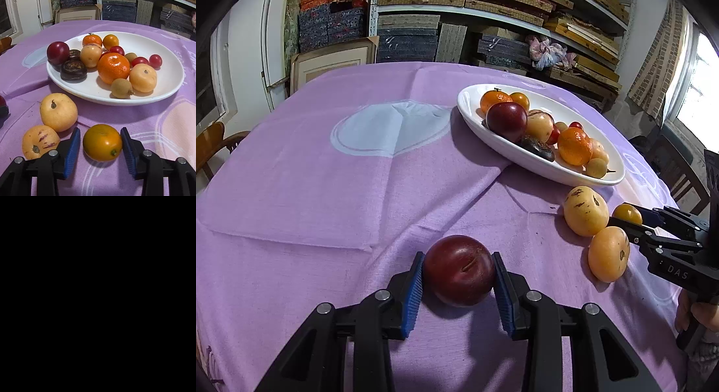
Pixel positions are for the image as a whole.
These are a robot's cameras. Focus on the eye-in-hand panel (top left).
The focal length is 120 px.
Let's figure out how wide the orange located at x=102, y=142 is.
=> 0.036 m
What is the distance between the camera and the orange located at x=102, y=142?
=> 0.095 m
